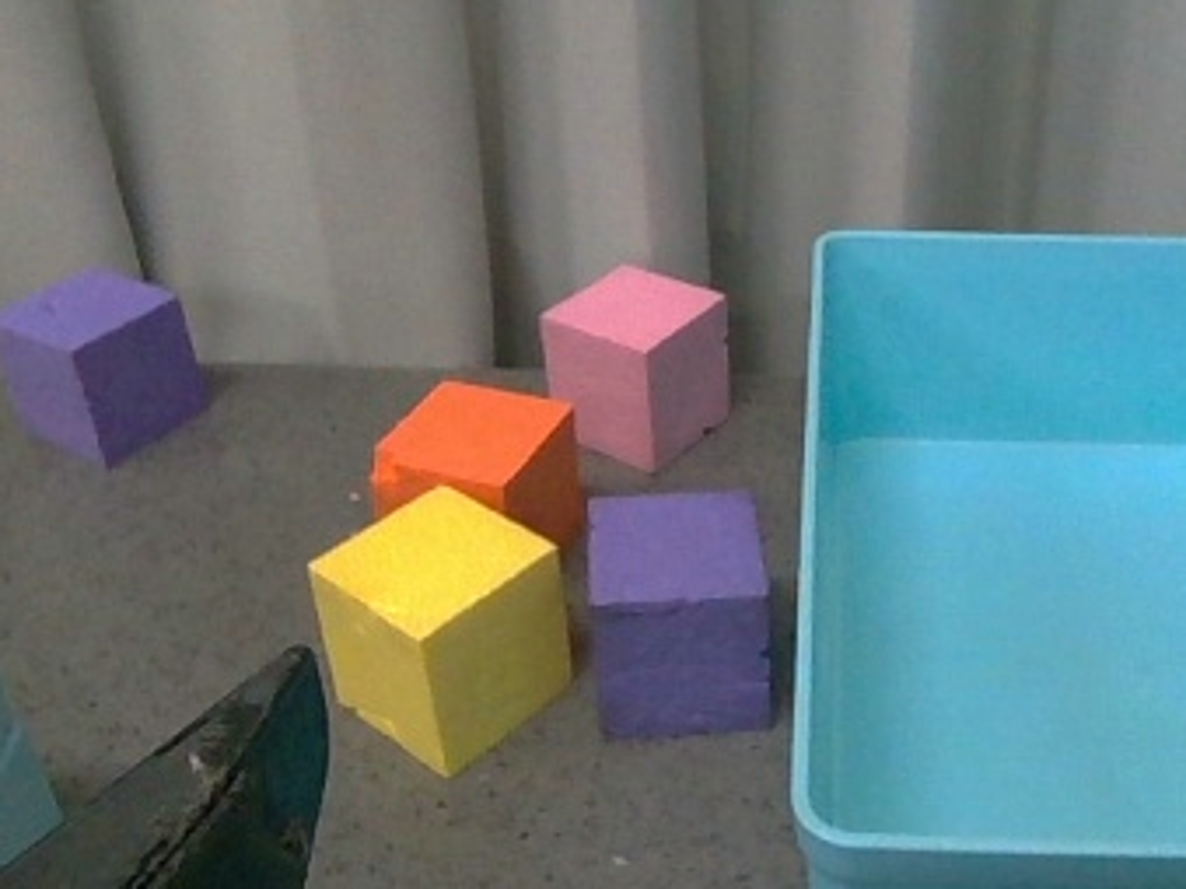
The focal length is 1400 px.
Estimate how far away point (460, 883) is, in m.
0.421
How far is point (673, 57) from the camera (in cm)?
62.3
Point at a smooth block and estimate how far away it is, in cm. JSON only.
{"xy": [99, 355], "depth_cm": 59.6}
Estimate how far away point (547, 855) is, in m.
0.429
